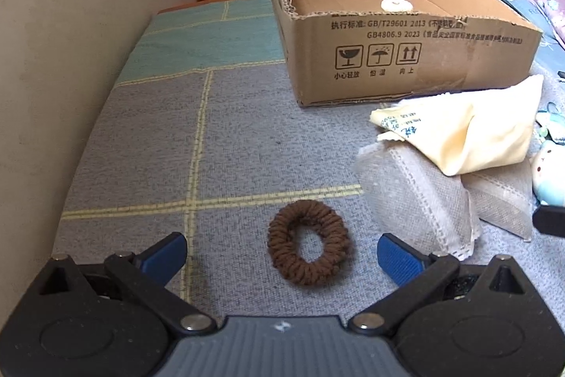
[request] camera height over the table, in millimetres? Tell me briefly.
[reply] The camera is 149mm above the table.
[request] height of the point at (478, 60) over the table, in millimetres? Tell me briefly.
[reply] Relative to the table, the height of the point at (478, 60) is 39mm.
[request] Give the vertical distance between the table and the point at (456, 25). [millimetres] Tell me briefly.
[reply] The point at (456, 25) is 70mm above the table.
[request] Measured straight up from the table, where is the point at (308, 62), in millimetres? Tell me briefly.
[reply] The point at (308, 62) is 42mm above the table.
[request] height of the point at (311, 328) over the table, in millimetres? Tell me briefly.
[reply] Measured up from the table, the point at (311, 328) is at 81mm.
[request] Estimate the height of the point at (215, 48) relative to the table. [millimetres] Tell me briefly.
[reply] Measured up from the table, the point at (215, 48) is at 0mm.
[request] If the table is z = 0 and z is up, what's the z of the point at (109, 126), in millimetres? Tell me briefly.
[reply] Relative to the table, the height of the point at (109, 126) is 0mm.
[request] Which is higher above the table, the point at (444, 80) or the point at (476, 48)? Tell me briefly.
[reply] The one that's higher is the point at (476, 48).
